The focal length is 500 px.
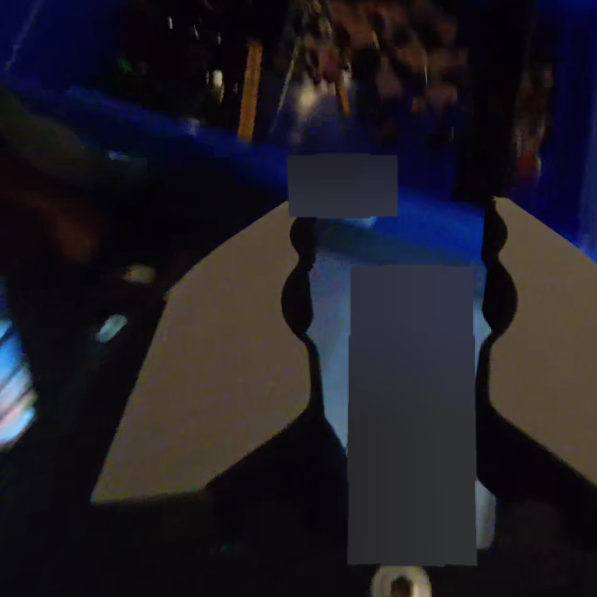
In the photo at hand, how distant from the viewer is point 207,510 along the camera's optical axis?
0.069m

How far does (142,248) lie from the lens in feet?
0.661

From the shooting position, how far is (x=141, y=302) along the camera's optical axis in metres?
0.178

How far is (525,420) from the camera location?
0.067m

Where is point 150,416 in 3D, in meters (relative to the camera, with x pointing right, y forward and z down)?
(-0.019, 0.079, 0.016)

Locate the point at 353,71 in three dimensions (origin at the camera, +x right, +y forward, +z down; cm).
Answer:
(3.5, 29.9, -14.1)

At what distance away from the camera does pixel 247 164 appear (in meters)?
0.207

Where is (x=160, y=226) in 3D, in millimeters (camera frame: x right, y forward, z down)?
(-53, 222, -31)

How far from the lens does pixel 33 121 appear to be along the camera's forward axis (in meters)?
0.287

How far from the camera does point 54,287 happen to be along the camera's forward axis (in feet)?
0.514

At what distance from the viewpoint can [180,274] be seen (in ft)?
0.643

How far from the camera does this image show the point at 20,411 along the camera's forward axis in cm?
13.0
